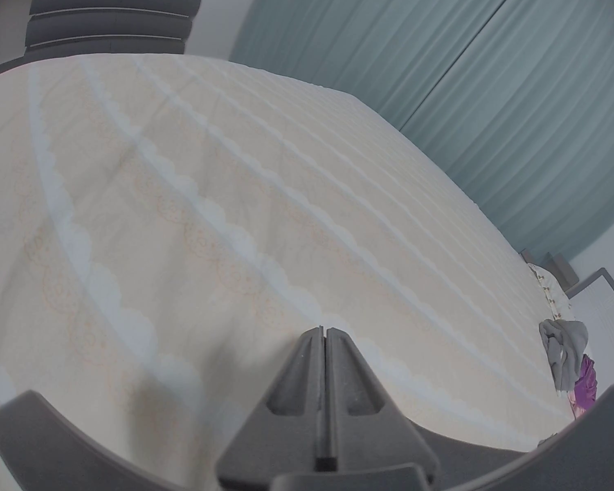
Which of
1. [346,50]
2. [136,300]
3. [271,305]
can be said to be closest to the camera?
[136,300]

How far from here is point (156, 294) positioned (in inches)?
3.68

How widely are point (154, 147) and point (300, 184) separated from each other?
0.135 meters

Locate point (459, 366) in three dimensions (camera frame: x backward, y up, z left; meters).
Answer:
(-0.160, -0.121, -0.142)

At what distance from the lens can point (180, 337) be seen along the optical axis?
0.292 feet

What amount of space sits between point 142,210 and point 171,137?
88 millimetres

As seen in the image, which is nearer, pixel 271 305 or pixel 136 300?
pixel 136 300

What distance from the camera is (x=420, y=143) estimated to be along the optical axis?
1154 millimetres

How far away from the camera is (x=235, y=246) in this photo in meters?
0.131

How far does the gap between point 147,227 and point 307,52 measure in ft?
5.647

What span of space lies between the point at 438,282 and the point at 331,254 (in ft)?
0.503

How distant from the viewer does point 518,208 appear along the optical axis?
103.1 centimetres

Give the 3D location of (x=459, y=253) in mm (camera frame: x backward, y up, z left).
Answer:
(-319, -19, -266)

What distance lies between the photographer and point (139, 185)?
11.8 centimetres

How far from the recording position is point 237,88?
284 mm

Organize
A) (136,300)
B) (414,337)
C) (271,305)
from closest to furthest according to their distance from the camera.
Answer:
1. (136,300)
2. (271,305)
3. (414,337)

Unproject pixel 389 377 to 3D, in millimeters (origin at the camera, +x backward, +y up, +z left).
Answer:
(-125, -91, -53)

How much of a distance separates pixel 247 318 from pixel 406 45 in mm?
1582

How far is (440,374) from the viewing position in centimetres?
14.5

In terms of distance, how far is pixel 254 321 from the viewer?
0.111 metres

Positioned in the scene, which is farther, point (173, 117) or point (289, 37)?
point (289, 37)

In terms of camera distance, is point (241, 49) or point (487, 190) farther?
point (241, 49)

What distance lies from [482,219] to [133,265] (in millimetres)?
1036
